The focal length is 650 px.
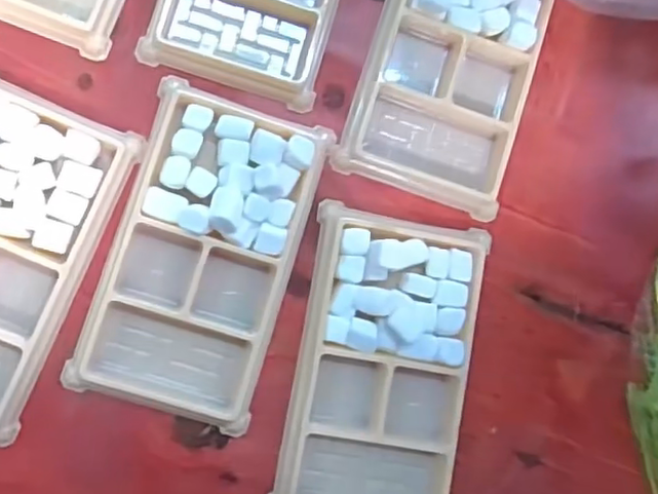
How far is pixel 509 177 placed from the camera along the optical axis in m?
0.311

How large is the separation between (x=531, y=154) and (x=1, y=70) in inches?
9.54

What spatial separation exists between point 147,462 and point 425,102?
0.651 feet

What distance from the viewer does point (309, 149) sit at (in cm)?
27.5

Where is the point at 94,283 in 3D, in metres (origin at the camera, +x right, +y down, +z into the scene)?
(-0.101, 0.015, 0.269)

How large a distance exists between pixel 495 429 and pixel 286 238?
130mm

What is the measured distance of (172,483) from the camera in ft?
0.913

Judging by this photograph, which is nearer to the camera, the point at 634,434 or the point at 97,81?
the point at 97,81

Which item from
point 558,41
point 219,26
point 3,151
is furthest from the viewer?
point 558,41

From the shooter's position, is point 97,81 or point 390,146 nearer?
point 97,81

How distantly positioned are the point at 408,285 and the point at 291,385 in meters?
0.068

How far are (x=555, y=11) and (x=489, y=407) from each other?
0.189 meters

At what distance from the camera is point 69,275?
0.845 feet

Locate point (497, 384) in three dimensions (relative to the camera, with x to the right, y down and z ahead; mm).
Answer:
(75, 61, 311)

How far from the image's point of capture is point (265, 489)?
0.288m

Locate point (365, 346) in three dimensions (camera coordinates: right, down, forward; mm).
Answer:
(14, 42, 285)

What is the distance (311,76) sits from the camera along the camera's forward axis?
0.288 m

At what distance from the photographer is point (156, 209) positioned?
0.265 meters

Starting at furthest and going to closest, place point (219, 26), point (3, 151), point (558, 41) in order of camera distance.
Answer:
point (558, 41) > point (219, 26) > point (3, 151)

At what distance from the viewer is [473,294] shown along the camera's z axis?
296mm

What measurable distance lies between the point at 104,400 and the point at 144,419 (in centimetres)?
1.9

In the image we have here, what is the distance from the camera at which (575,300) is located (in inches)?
12.62

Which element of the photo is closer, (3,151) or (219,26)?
(3,151)
